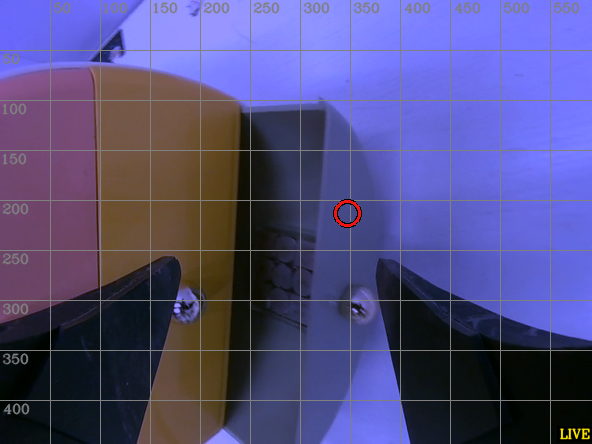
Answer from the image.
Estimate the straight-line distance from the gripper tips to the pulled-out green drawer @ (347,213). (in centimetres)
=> The pulled-out green drawer @ (347,213) lies roughly 6.3 cm from the fingertips.
